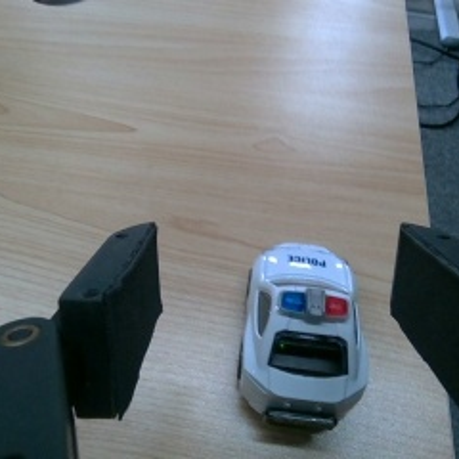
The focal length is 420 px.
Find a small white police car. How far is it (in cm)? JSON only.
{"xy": [305, 360], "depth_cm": 12.9}
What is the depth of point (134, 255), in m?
0.085
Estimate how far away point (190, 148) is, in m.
0.214
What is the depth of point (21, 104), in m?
0.228
